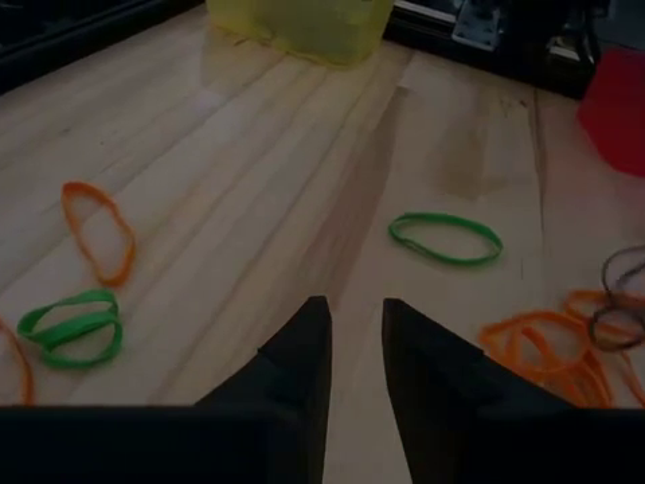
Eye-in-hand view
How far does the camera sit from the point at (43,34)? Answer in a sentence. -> From where the picture was taken, the point at (43,34) is about 34.0 cm away.
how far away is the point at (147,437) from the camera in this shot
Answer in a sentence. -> The estimated depth of the point at (147,437) from the camera is 3.5 cm.
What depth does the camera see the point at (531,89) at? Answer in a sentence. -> Relative to the camera, the point at (531,89) sits at a depth of 48.8 cm.
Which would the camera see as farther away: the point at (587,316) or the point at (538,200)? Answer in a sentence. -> As for the point at (587,316) and the point at (538,200), the farther away is the point at (538,200).
